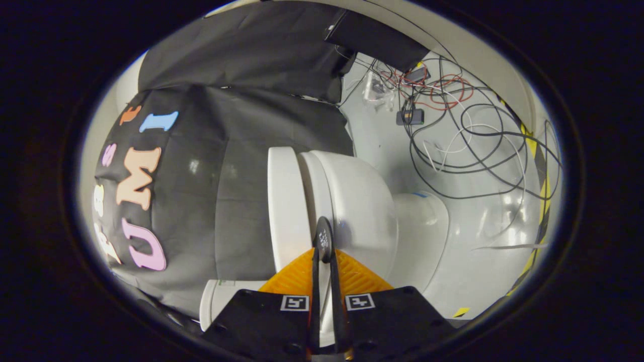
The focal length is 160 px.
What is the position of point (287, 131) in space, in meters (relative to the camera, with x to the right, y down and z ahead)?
(-0.198, -0.329, 0.789)

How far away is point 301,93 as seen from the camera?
83.0 centimetres

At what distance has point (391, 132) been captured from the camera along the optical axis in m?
0.474

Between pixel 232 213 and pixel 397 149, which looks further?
pixel 232 213

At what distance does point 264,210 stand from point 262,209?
1.3cm

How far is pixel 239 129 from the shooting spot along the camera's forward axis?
2.230 ft

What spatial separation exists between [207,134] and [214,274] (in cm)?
71.4

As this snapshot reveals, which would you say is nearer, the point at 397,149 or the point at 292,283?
the point at 292,283

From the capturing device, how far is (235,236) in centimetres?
55.7

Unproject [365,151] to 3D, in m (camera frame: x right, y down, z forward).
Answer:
(0.153, -0.163, 0.622)

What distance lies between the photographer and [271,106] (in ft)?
2.561

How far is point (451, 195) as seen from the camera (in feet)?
0.907

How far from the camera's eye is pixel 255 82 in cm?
68.8

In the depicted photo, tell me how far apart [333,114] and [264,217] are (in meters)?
0.760

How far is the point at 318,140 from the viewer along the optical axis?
32.54 inches

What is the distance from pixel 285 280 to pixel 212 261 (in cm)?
64.7

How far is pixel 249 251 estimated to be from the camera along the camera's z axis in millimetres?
562

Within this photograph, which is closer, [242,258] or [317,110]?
[242,258]

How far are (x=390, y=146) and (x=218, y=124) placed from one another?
0.780m

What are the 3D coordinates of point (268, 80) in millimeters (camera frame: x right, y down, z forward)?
(-321, -691, 698)

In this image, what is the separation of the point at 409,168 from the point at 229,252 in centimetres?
71.6

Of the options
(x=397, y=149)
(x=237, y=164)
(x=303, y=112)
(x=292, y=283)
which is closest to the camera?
(x=292, y=283)

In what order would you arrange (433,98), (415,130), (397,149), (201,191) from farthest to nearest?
(201,191) > (397,149) > (415,130) > (433,98)
